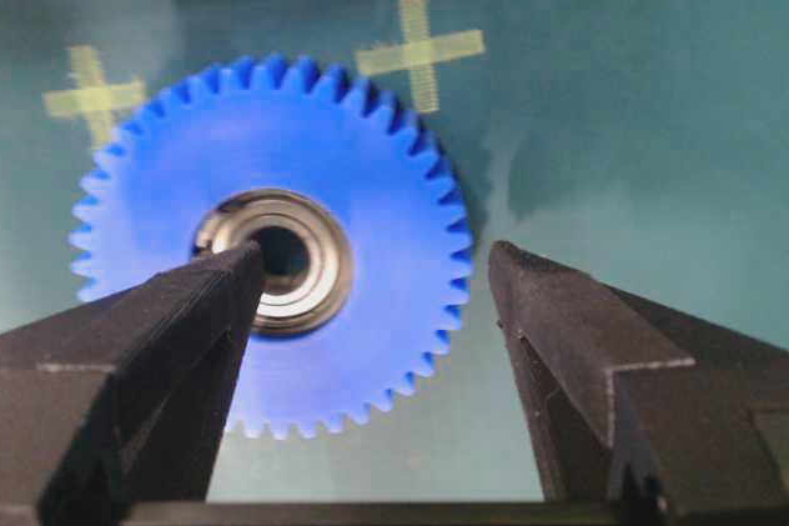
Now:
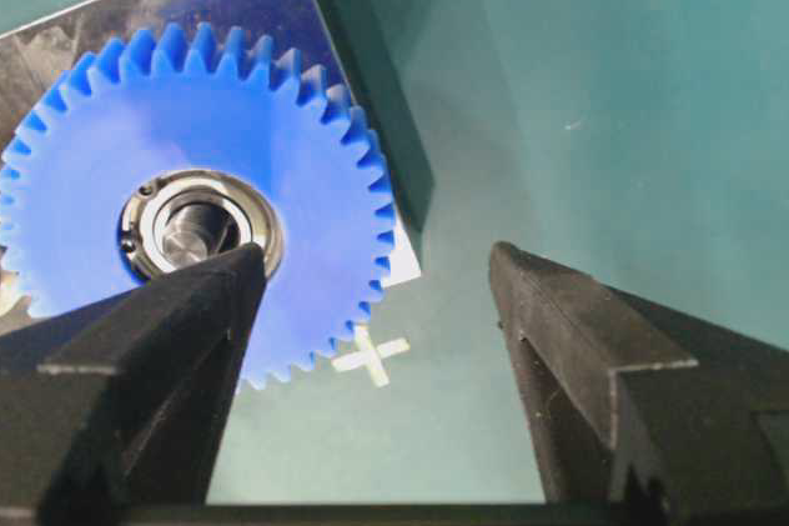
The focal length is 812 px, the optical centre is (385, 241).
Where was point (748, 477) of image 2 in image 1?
on the gripper
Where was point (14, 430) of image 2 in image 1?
on the gripper
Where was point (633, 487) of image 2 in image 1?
on the gripper
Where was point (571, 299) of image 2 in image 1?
on the gripper
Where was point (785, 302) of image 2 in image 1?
out of view
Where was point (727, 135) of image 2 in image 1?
out of view
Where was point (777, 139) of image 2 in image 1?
out of view
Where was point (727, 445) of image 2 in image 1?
on the gripper
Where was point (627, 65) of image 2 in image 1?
out of view
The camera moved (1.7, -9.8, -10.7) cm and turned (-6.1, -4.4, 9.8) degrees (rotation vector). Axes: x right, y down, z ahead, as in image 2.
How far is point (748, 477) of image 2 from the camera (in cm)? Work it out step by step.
Same point in image 1: it moves with the camera, so can't triangulate
Depth by eye ≈ 7.8 cm
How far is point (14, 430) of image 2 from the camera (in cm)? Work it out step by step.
Same point in image 1: it moves with the camera, so can't triangulate
Depth by eye ≈ 7.8 cm
